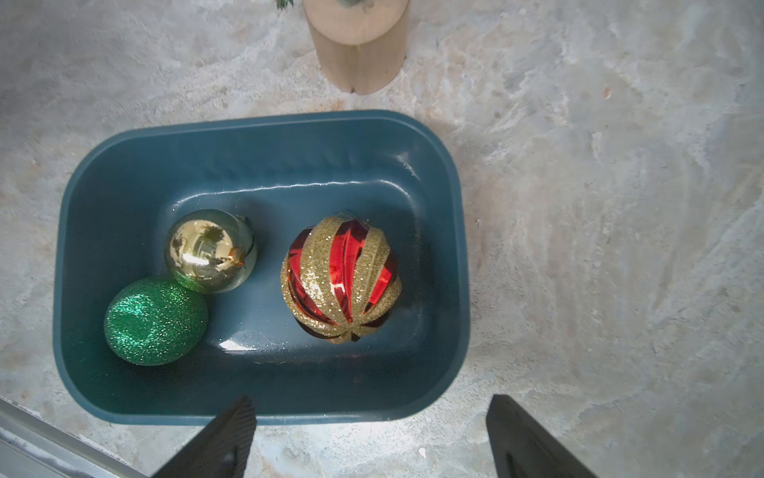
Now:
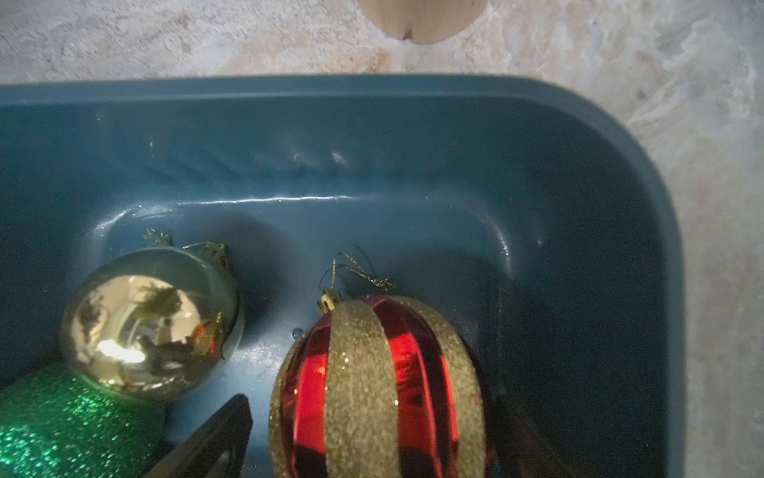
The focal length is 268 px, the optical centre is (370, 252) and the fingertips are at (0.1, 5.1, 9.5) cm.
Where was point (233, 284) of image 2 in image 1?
[251, 231]
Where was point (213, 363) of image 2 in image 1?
[239, 270]
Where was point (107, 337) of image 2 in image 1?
[186, 251]
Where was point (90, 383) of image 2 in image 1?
[178, 276]
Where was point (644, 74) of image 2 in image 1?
[498, 103]
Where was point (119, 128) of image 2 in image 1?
[188, 147]
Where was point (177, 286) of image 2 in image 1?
[221, 227]
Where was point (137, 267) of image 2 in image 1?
[199, 216]
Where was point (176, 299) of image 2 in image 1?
[220, 234]
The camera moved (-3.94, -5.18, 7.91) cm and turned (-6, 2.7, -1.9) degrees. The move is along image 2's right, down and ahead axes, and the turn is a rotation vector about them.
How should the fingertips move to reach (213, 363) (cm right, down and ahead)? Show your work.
In image 1: (239, 270)
Lens distortion: small
Without the rotation = (239, 270) rotated by (6, -2.7, 1.9) degrees = (223, 237)
Parallax in y = 237 − 363 = -126 px
Pixels from centre = 237 − 252 = -15 px
Depth = (focal length × move down − pixels from centre × move ahead) ÷ parallax = (268 × (-5.18) − (-15) × 7.91) ÷ (-126) = (-1388.24 − (-118.65)) ÷ (-126) = -1269.59 ÷ (-126) = 10.1 cm
Right of the camera ≈ -5.9 cm
Down from the camera ≈ 3.9 cm
From the fingertips = (right, down, depth) − fingertips = (-5.9, 3.9, 10.1) − (0.1, 5.1, 9.5) = (-6.0, -1.2, 0.6) cm
Would closing now pinch that exact spot? no
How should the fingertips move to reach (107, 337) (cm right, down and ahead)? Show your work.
In image 1: (186, 251)
Lens distortion: small
Without the rotation = (186, 251) rotated by (6, -2.7, 1.9) degrees = (166, 216)
Parallax in y = 216 − 337 = -121 px
Pixels from centre = 216 − 252 = -36 px
Depth = (focal length × move down − pixels from centre × move ahead) ÷ parallax = (268 × (-5.18) − (-36) × 7.91) ÷ (-121) = (-1388.24 − (-284.76)) ÷ (-121) = -1103.48 ÷ (-121) = 9.1 cm
Right of the camera ≈ -8.9 cm
Down from the camera ≈ 2.6 cm
From the fingertips = (right, down, depth) − fingertips = (-8.9, 2.6, 9.1) − (0.1, 5.1, 9.5) = (-9.0, -2.5, -0.4) cm
Would closing now pinch that exact spot? no
